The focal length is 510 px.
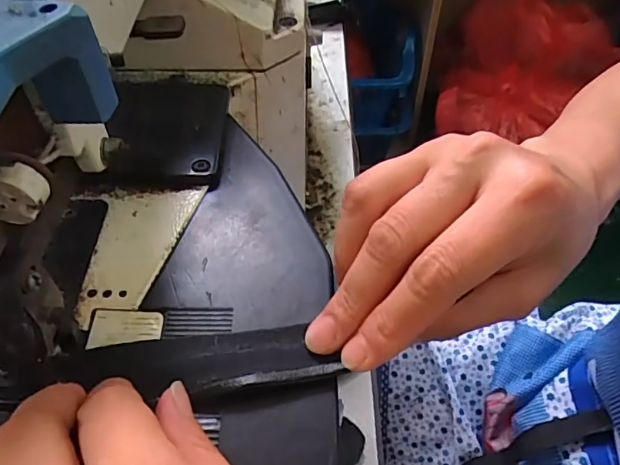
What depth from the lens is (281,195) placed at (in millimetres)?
261

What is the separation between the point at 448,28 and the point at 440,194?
1190 mm

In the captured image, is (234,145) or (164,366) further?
(234,145)

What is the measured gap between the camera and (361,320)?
0.191 metres

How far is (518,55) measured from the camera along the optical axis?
1.300 meters

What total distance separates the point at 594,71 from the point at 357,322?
141.0 cm

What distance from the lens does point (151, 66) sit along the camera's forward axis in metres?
0.315

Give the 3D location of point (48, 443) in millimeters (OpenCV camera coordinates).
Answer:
(-67, 54, 132)

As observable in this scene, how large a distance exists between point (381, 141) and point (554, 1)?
1.808 ft

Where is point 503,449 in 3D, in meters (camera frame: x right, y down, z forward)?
(0.165, 0.185, 0.439)

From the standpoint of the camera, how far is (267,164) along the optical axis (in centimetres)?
27.4

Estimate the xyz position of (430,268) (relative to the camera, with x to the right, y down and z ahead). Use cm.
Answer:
(4.1, 1.2, 17.4)

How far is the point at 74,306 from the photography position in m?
0.218

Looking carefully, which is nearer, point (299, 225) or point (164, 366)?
point (164, 366)

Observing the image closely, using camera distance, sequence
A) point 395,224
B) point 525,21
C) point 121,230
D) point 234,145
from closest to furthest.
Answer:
point 395,224, point 121,230, point 234,145, point 525,21

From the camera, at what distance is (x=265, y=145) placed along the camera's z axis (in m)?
0.356

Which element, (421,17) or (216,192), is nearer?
(216,192)

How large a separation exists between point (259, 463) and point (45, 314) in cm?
9.4

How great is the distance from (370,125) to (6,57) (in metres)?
1.103

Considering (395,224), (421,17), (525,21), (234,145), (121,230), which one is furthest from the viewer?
(525,21)

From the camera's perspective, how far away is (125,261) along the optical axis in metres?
0.232

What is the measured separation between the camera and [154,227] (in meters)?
0.245

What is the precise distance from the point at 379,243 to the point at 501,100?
1.315 m
